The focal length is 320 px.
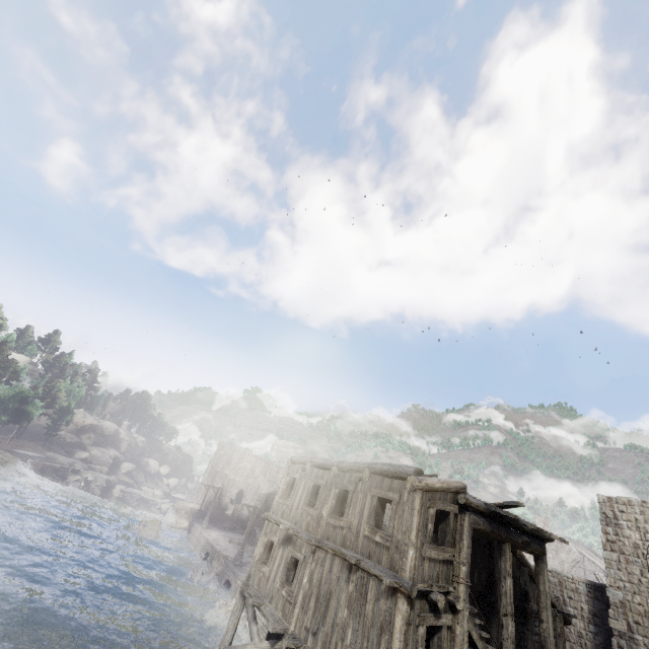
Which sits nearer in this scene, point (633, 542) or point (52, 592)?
point (633, 542)

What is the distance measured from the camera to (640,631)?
15938mm

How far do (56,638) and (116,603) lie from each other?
5559mm

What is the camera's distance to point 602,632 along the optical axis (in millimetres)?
17891

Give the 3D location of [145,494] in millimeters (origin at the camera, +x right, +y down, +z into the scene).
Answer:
(-32318, 30670, 58594)

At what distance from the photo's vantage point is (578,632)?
61.4 feet

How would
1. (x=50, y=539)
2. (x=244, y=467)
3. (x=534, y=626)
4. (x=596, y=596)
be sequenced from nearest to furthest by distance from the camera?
(x=534, y=626), (x=596, y=596), (x=50, y=539), (x=244, y=467)

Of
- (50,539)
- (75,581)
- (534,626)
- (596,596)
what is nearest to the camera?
(534,626)

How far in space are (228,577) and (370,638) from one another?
24.2m

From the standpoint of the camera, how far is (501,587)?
10.7 meters

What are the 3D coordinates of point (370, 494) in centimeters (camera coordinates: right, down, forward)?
(162, 595, 1137)

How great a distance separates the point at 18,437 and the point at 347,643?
86.1 metres

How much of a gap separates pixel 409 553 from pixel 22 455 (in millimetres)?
75185

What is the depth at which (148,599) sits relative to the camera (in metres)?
22.3

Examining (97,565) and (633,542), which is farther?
(97,565)

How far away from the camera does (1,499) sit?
33.1 m

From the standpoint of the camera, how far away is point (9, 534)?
2611cm

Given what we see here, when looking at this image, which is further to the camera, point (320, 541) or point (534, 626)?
point (534, 626)

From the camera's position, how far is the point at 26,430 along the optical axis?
7875 cm

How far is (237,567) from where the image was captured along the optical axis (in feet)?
93.0

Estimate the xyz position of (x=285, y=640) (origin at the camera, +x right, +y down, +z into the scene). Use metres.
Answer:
(-1.24, 10.02, 10.30)

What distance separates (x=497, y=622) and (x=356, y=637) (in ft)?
24.0

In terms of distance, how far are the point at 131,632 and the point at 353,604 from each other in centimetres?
1666
